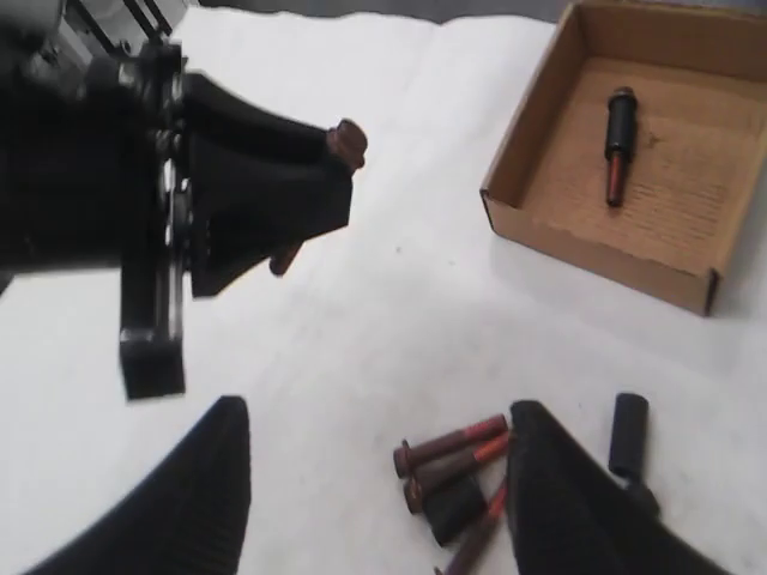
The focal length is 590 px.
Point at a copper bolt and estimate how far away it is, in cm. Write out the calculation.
Pixel: (427, 479)
Edges: (406, 499), (496, 437)
Size in the image = √((496 - 406)² + (499 - 437)²) = 109 px
Real size ≈ 6.0 cm
Distance from the camera = focal length × real size / size in the image = 590 × 6.0 / 109 = 32.5 cm
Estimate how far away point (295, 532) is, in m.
0.343
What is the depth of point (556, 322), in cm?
35.2
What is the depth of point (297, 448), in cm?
37.0
